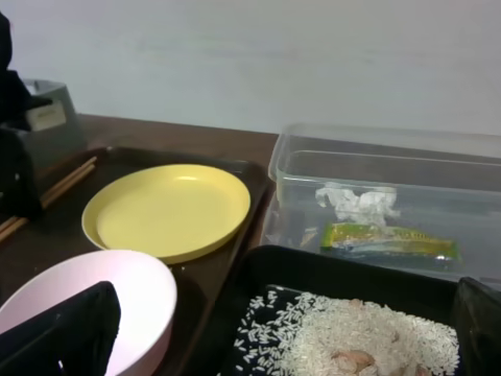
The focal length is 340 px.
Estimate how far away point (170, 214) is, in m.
0.40
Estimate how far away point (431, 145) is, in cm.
56.4
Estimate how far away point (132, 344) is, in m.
0.25
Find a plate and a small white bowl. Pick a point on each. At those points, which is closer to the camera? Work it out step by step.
Plate: at (169, 212), depth ≈ 40.2 cm
Small white bowl: at (139, 276), depth ≈ 27.0 cm
Compare the depths: 27.0 < 40.2
Answer: small white bowl
